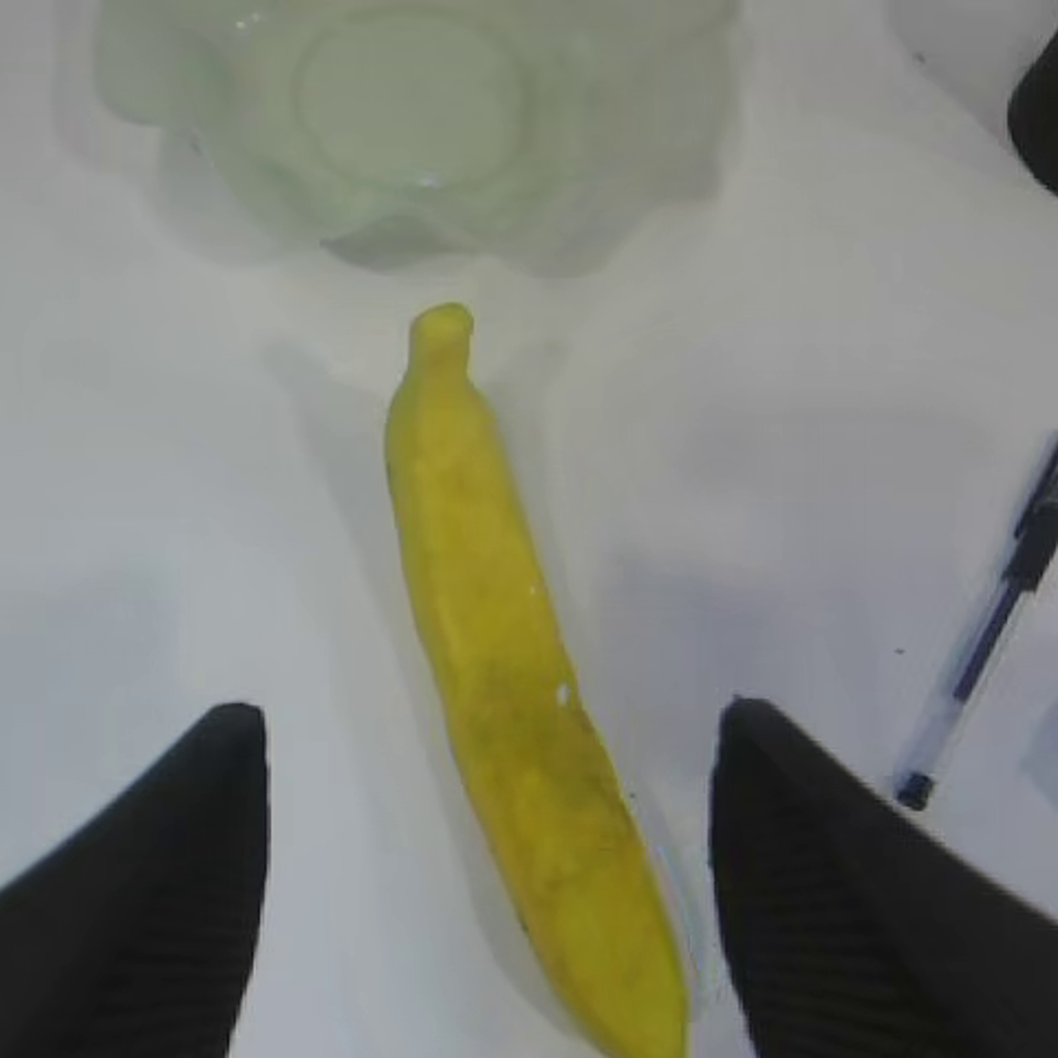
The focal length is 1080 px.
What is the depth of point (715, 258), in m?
0.399
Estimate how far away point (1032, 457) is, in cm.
37.8
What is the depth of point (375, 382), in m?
0.368
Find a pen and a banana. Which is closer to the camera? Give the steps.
Pen: pixel (1050, 508), depth: about 36.2 cm
Banana: pixel (536, 765), depth: about 28.8 cm
Comparison: 28.8 < 36.2
Answer: banana
